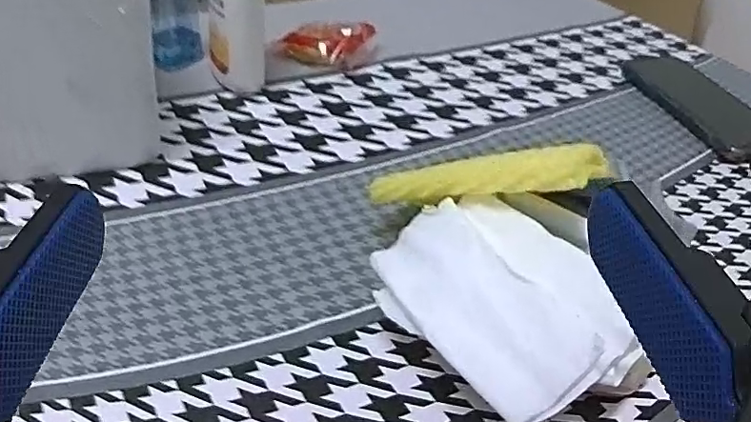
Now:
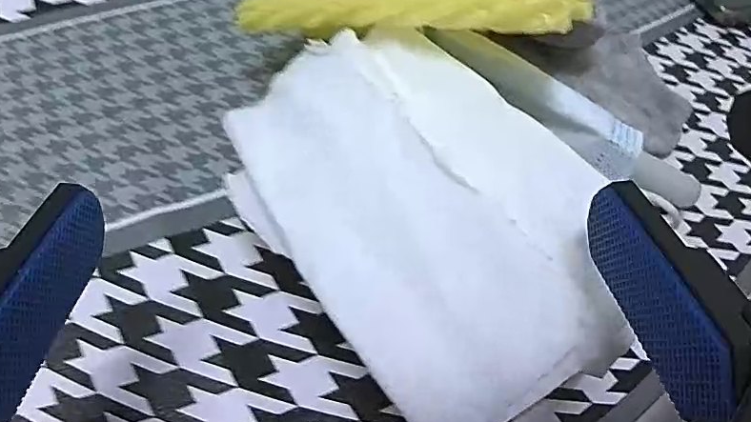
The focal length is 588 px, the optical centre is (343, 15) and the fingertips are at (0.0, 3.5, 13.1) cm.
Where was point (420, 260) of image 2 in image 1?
[501, 327]
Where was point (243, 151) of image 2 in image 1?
[384, 276]
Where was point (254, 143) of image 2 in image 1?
[392, 270]
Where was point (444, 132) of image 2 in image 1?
[513, 254]
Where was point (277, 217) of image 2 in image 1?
[412, 311]
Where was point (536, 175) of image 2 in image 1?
[572, 275]
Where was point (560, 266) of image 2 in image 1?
[586, 320]
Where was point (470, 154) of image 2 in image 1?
[530, 265]
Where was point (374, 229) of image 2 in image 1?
[472, 314]
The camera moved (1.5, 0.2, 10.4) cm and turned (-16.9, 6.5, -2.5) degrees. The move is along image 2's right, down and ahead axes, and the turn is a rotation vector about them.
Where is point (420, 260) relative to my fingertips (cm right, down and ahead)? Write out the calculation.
Match in image 1: (501, 327)
Lens distortion: too large to triangulate
Depth by eye ≈ 12.5 cm
Right of the camera ≈ 1.7 cm
Down from the camera ≈ 5.6 cm
From the fingertips = (right, down, depth) - fingertips = (1.7, 5.6, 12.5) - (0.0, 3.5, 13.1) = (1.7, 2.1, -0.6) cm
Would closing now pinch that exact spot? no
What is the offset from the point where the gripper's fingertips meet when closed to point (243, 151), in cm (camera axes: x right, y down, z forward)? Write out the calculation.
Match in image 1: (384, 276)
Lens distortion: too large to triangulate
Depth by eye ≈ 16.1 cm
Right of the camera = (x - centre x) · depth / focal length = (243 - 343) · 16.1 / 588 = -2.7 cm
Down from the camera = (y - centre y) · depth / focal length = (151 - 15) · 16.1 / 588 = 3.7 cm
From the fingertips = (right, down, depth) - fingertips = (-2.7, 3.7, 16.1) - (0.0, 3.5, 13.1) = (-2.7, 0.2, 3.0) cm
Would closing now pinch that exact spot? no
